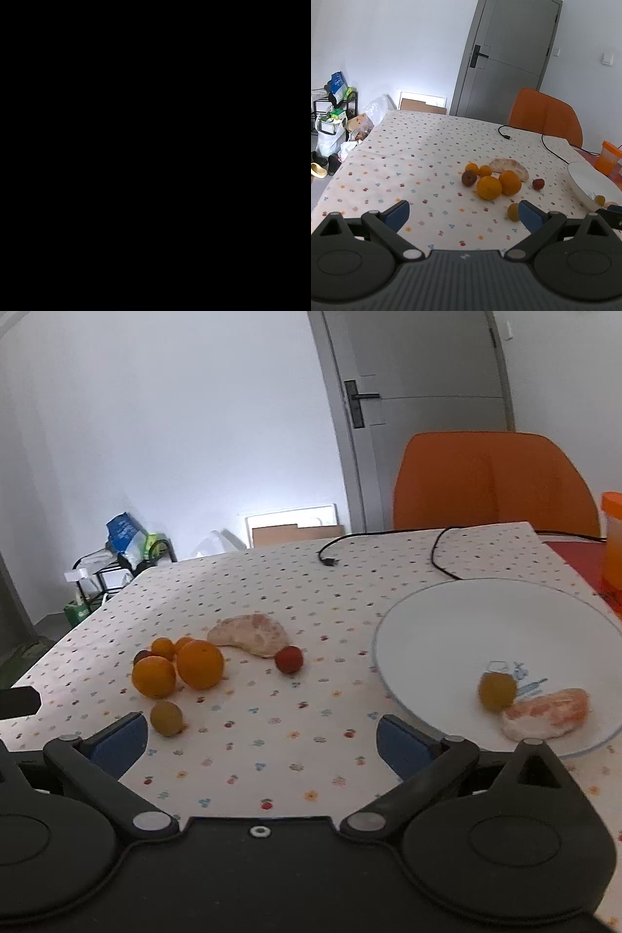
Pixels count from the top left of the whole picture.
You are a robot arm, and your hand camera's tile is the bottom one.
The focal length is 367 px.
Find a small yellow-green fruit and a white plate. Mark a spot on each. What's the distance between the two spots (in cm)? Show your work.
Small yellow-green fruit: at (167, 718), depth ~ 26.6 cm
White plate: at (446, 623), depth ~ 28.2 cm
Difference across the image ~ 23.9 cm
Depth difference = 28.2 - 26.6 = 1.6 cm
Total distance = sqrt(difference across the image**2 + depth difference**2) = sqrt(23.9**2 + 1.6**2) = 24.0 cm
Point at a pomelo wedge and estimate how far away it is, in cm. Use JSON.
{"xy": [252, 636], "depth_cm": 35.2}
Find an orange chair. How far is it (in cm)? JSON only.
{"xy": [490, 481], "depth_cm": 63.0}
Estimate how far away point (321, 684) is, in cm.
28.6
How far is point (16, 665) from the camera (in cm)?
219.9
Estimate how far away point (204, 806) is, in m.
0.206
